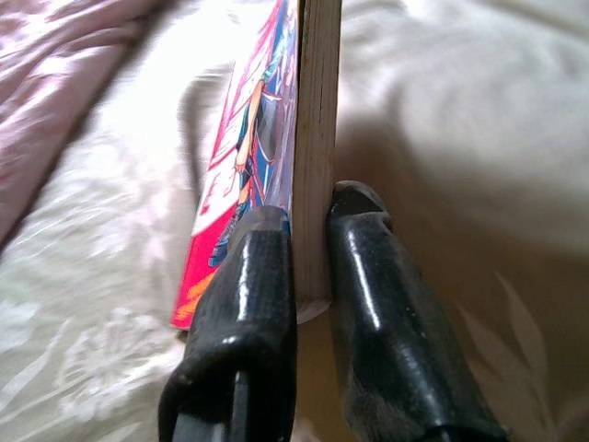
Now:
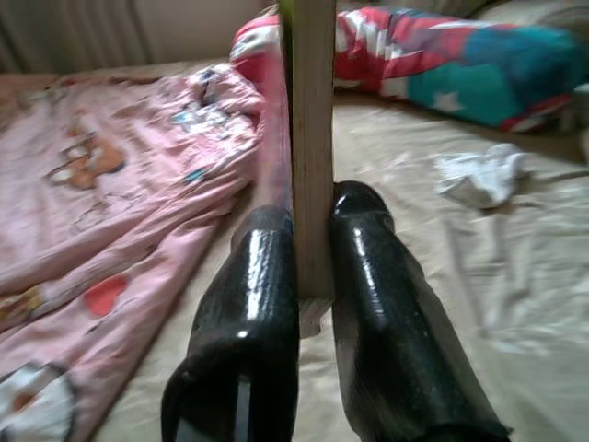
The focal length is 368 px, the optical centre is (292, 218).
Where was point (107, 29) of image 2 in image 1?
out of view
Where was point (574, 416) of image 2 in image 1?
out of view
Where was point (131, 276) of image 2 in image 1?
[5, 112]
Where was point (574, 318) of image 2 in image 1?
out of view
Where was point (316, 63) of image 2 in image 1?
moved
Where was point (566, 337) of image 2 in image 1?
out of view
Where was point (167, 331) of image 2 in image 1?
[69, 154]
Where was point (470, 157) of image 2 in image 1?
out of view
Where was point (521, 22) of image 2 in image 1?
out of view
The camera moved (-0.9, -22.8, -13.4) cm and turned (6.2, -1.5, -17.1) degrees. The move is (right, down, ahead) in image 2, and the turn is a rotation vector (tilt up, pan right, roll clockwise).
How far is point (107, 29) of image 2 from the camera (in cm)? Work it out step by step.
In image 1: out of view, so can't triangulate
Depth ≈ 123.3 cm
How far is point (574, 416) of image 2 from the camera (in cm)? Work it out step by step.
In image 1: out of view, so can't triangulate
Depth ≈ 37.2 cm
